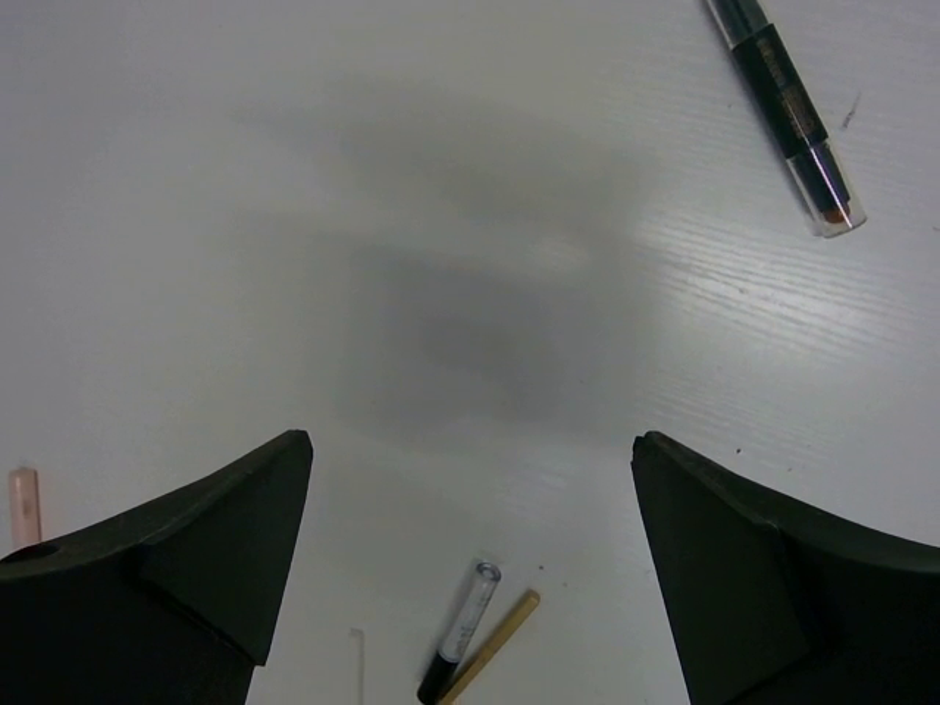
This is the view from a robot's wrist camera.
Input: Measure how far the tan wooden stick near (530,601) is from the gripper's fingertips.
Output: From the fingertips, the distance to the tan wooden stick near (530,601) comes to 18.4 cm.
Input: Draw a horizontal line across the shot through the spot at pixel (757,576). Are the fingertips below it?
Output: No.
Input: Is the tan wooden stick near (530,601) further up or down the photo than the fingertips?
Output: The tan wooden stick near (530,601) is further down in the photo.
